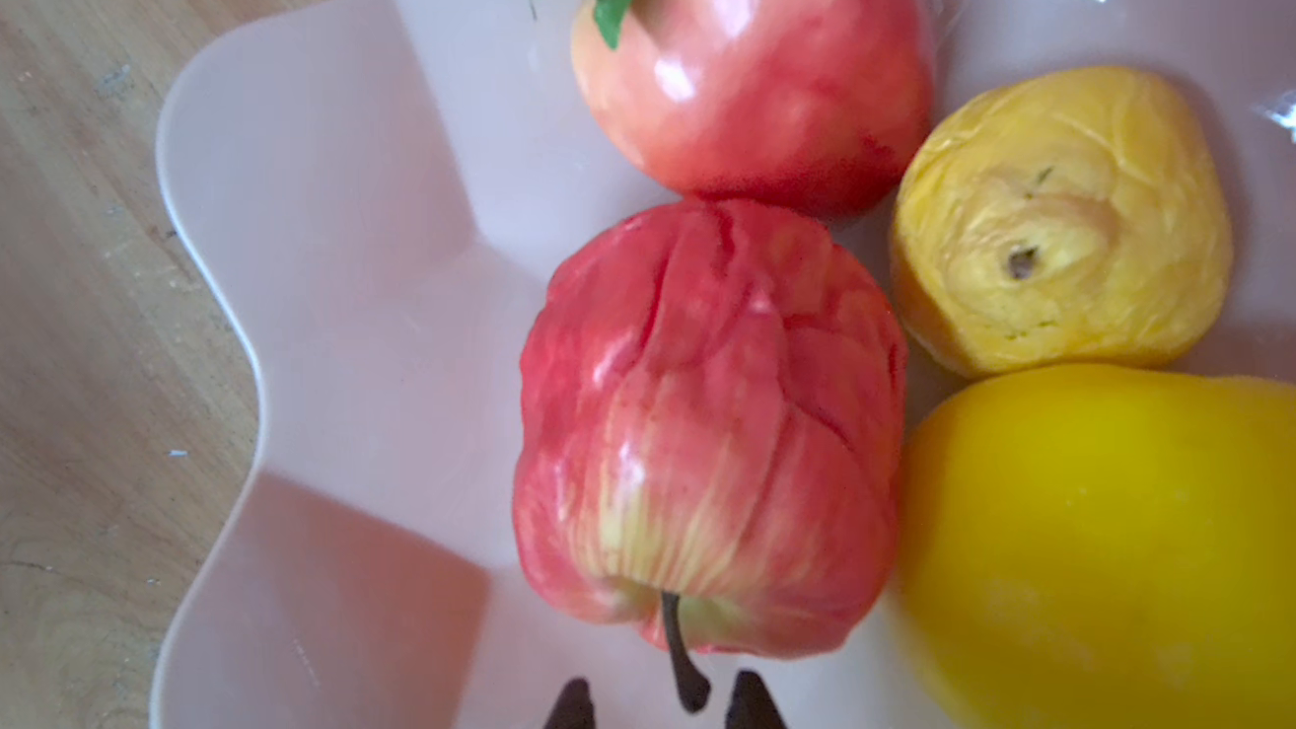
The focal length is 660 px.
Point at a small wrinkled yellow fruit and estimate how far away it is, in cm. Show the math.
Position in the image: (1061, 220)
Edge pixels: (1047, 75), (1070, 360)
Apparent size = √((1070 - 1047)² + (360 - 75)²) = 286 px
Physical size ≈ 4.5 cm
Depth = focal length × physical size / apparent size = 660 × 4.5 / 286 = 10.4 cm
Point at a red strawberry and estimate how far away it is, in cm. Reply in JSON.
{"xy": [751, 26], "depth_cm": 10.0}
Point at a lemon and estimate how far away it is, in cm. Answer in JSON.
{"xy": [1225, 608], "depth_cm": 8.0}
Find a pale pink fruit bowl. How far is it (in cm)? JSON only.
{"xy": [312, 331], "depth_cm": 12.7}
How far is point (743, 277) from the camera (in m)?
0.09
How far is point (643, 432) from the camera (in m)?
0.09
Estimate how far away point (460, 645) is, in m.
0.13
